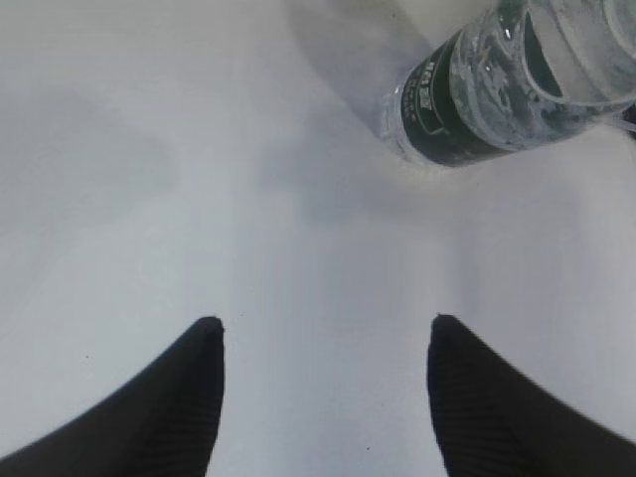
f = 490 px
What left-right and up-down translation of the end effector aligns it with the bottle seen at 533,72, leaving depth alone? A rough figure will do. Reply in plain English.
That's 7 centimetres right and 6 centimetres up.

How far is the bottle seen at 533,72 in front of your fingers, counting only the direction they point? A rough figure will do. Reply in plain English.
The bottle seen at 533,72: 7 centimetres.

